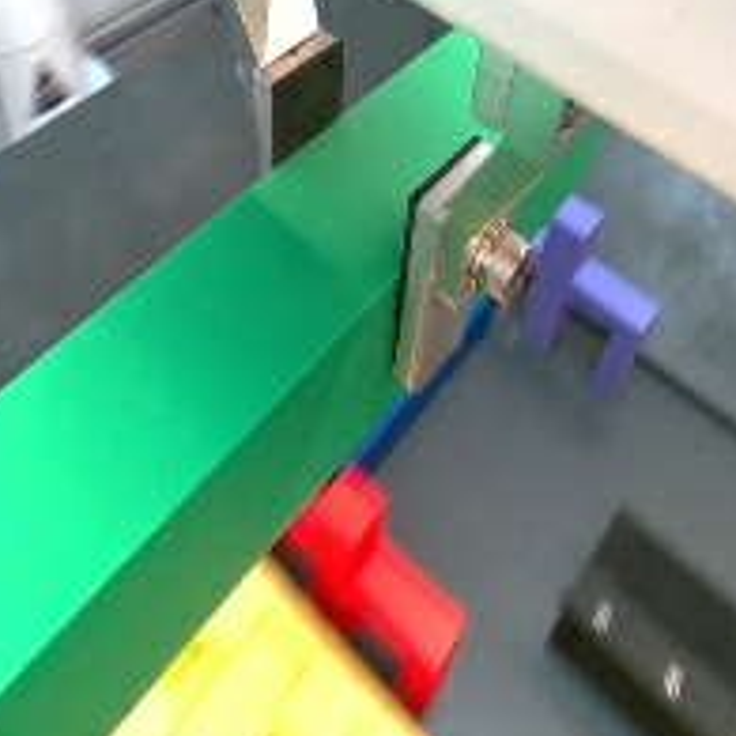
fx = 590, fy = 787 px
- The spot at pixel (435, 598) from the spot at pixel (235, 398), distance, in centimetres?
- 26.3 centimetres
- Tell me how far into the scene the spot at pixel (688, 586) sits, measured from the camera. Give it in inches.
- 16.2 inches
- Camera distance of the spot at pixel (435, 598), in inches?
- 13.9 inches
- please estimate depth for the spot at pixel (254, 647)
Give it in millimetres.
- 353 millimetres
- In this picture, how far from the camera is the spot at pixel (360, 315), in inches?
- 5.3 inches
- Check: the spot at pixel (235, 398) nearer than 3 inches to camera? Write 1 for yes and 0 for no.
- 0
